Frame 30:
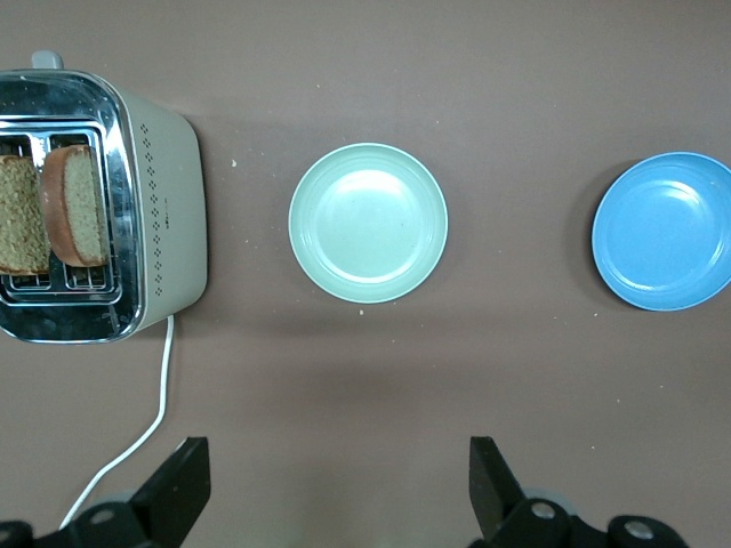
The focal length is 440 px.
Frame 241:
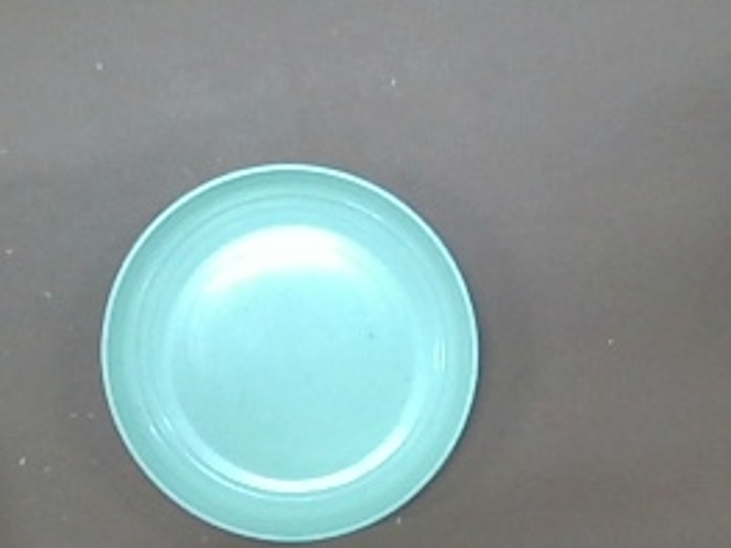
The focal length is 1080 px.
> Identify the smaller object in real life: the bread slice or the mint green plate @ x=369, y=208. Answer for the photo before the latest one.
The bread slice
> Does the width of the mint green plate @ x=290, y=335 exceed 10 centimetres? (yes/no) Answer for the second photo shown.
Yes
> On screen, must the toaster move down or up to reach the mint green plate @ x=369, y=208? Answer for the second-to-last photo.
Down
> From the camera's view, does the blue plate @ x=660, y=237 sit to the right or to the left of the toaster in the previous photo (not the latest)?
Right
